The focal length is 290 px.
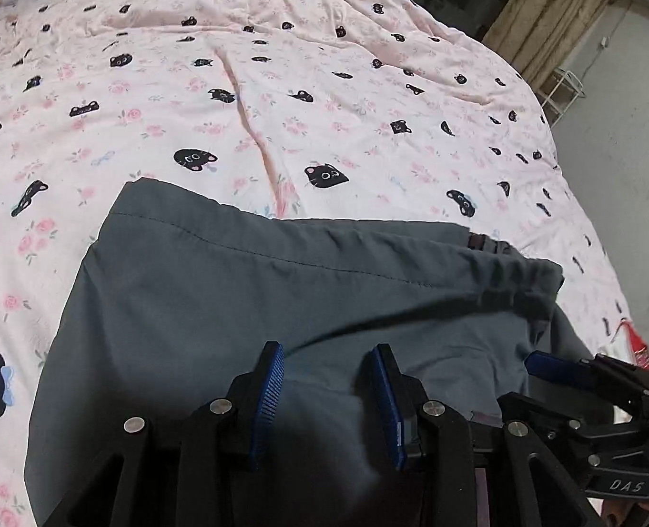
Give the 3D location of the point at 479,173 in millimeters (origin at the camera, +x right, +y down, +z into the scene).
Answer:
(192, -115, 318)

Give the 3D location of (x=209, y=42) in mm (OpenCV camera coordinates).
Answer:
(-185, -366, 351)

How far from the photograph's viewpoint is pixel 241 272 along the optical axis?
0.118 m

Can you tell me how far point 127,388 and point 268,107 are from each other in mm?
256

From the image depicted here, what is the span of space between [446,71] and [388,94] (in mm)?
313

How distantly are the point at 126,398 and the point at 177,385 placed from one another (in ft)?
0.069

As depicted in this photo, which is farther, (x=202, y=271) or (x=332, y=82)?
(x=332, y=82)

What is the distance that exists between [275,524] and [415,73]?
727 mm

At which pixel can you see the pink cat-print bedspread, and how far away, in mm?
[274, 99], 264 mm

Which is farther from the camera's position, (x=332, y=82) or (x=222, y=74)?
(x=332, y=82)

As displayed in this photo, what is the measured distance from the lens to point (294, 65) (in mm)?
346

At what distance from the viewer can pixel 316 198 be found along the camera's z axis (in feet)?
0.612

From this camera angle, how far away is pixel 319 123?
0.261 meters

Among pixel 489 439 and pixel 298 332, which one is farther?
pixel 298 332

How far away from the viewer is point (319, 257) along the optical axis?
12.9cm

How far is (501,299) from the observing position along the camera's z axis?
14.3 cm

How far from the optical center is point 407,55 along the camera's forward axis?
1.689 feet

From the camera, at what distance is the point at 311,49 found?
1.399 feet
